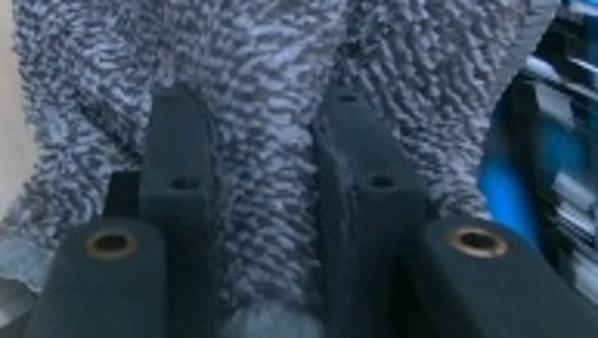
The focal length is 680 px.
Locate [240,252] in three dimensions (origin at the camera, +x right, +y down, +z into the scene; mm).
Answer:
(-8, 10, 85)

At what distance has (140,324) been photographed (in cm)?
5.7

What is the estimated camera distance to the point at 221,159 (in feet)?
0.285

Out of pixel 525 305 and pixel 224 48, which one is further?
pixel 224 48

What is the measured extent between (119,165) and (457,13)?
0.051 m

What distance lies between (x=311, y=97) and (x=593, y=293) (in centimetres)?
10.2

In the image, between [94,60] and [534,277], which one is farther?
[94,60]

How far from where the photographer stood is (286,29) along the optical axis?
3.43 inches

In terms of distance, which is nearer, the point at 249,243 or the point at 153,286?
the point at 153,286

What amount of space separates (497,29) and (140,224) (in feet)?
0.183

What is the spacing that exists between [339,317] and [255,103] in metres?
0.028

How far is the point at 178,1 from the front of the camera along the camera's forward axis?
93 mm

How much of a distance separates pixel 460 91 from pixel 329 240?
31 mm

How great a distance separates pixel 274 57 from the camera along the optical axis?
0.087m

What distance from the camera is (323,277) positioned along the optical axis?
0.084 meters

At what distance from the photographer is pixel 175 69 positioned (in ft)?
0.306

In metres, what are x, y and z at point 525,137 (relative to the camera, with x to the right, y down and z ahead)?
(0.054, -0.008, 0.174)

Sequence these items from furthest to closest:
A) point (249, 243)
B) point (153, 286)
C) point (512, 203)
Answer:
point (512, 203)
point (249, 243)
point (153, 286)

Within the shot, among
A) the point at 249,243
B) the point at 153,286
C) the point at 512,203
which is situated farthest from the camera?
the point at 512,203

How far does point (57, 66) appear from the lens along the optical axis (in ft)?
0.340

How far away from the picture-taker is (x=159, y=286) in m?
0.062

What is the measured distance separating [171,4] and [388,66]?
32 millimetres

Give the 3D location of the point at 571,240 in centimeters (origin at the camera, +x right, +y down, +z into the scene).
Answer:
(6.0, 1.5, 16.6)
